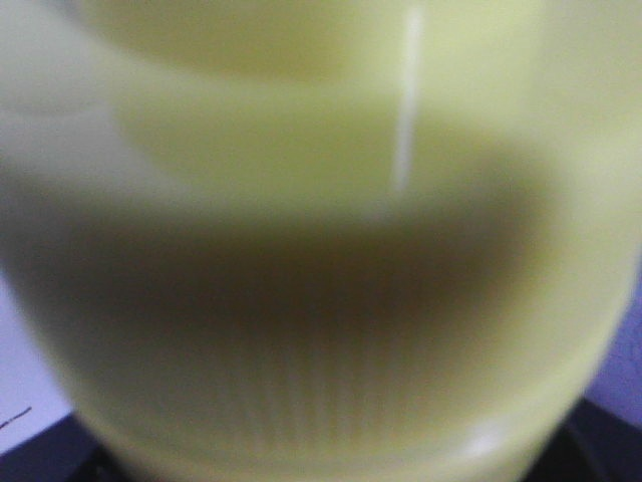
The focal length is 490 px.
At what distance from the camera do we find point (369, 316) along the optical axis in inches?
4.37

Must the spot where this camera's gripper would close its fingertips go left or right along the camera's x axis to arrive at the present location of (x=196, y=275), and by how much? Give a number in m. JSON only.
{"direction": "left", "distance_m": 0.036}

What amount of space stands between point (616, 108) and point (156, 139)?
0.194m

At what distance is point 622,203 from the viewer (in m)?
0.227

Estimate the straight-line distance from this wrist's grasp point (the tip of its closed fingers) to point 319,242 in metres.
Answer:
0.042

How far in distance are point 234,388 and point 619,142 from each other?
8.21 inches

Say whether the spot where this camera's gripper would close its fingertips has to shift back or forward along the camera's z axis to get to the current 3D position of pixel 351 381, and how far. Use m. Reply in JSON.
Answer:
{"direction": "back", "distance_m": 0.034}

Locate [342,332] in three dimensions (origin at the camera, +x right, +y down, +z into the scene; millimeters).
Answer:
(5, 21, 102)

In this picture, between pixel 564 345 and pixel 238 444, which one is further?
pixel 564 345

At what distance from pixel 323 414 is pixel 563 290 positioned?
0.160 meters

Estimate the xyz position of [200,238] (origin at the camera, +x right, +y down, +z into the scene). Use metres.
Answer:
(-0.035, 0.003, 0.149)

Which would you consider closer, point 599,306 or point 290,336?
point 290,336

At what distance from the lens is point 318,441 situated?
67mm

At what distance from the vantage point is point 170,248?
0.145m

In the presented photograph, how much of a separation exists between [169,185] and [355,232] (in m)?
0.096

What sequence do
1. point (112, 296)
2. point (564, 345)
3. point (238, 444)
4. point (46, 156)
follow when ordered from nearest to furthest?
point (238, 444) → point (112, 296) → point (46, 156) → point (564, 345)

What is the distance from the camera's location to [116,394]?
0.083 meters

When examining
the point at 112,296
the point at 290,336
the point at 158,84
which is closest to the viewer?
the point at 290,336

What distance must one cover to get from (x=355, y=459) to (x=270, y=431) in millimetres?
24

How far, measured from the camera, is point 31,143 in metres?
0.163

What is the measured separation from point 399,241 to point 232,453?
0.089 metres

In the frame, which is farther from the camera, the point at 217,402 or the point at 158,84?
the point at 158,84

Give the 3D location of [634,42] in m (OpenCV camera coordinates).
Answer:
(0.131, -0.077, 0.206)

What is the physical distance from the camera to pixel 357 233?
152mm

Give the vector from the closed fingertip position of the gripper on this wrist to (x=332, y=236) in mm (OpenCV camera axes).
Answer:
(1, -30, 34)

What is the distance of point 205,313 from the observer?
11.9 centimetres

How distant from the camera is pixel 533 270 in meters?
0.181
